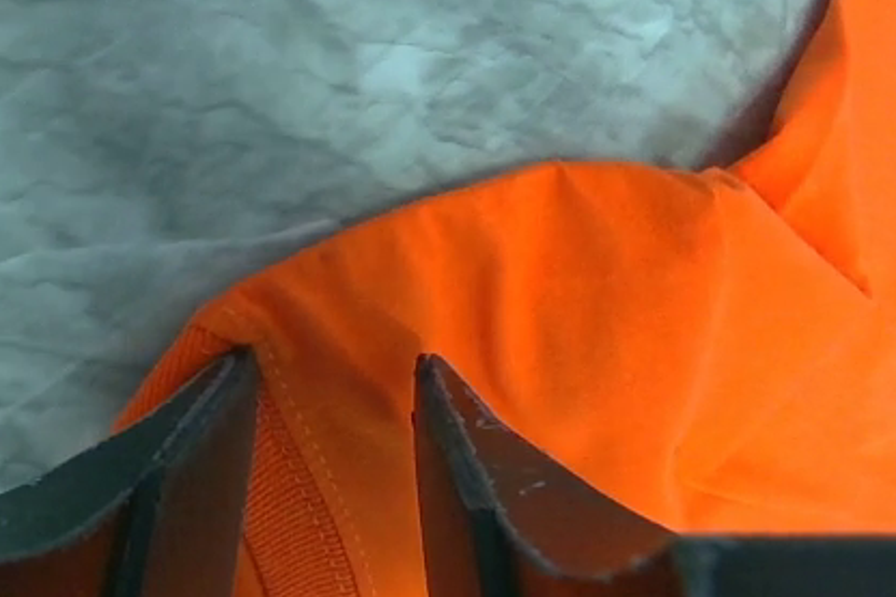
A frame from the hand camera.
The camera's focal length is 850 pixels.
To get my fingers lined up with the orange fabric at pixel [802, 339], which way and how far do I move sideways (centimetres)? 10 centimetres to the right
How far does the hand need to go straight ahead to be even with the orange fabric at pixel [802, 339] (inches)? Roughly 1 inch
